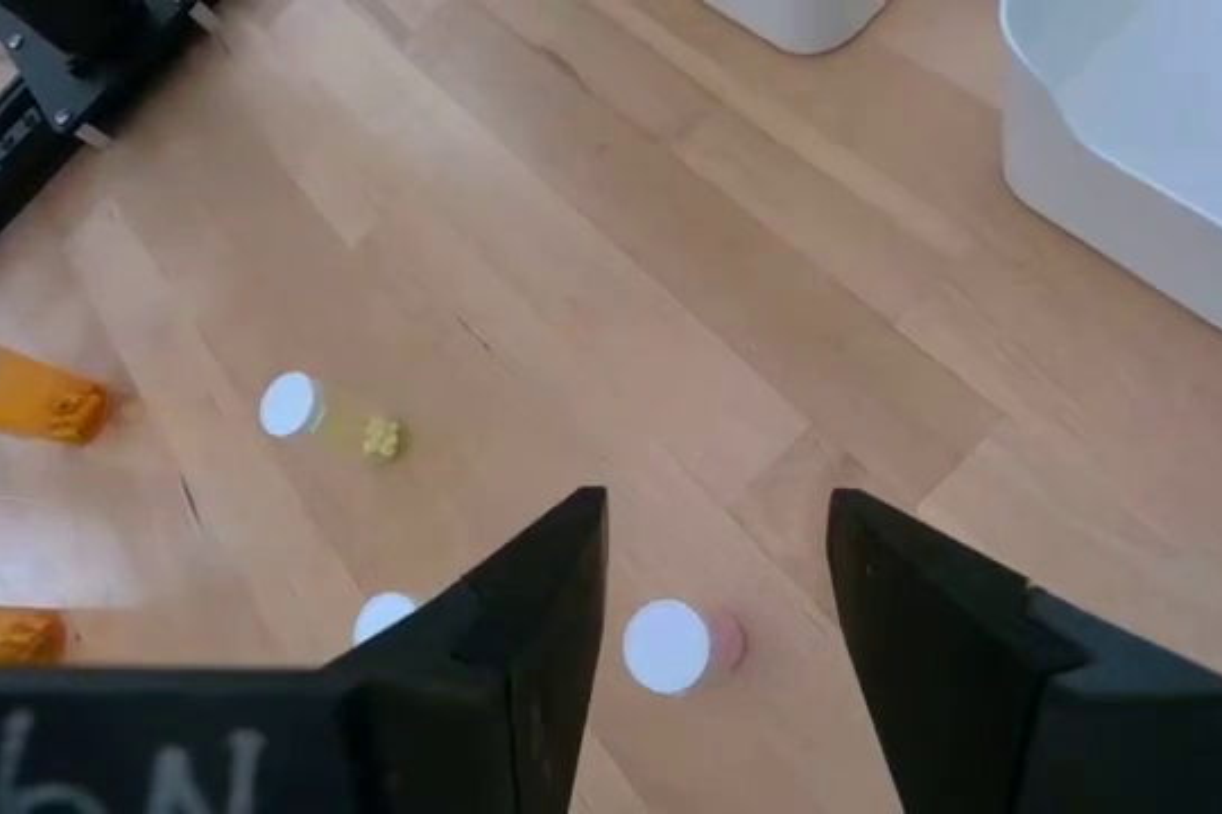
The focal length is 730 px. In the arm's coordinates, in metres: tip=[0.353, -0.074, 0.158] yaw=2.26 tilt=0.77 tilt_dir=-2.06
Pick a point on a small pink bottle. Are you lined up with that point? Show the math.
Small pink bottle: at (673, 645)
Where the gripper would land if it went straight down: (837, 604)
Gap right in the picture ≈ -0.041 m
Gap up in the picture ≈ -0.015 m
Picture right, in the arm's axes = (cos(yaw), sin(yaw)) = (cos(2.26), sin(2.26)) = (-0.636, 0.772)
Picture up, in the arm's axes = (-sin(yaw), cos(yaw)) = (-0.772, -0.636)
Move = gap right × picture right + gap up × picture up = -0.041 × (-0.636, 0.772) + (-0.015) × (-0.772, -0.636) = (0.038, -0.022) m
New position = tip + move = (0.353, -0.074) + (0.038, -0.022) = (0.391, -0.096) m
Distance to move = √(0.038² + (-0.022)²) = 0.044 m
Lined up (within 0.02 m)? 0.044 ≥ 0.02, so no
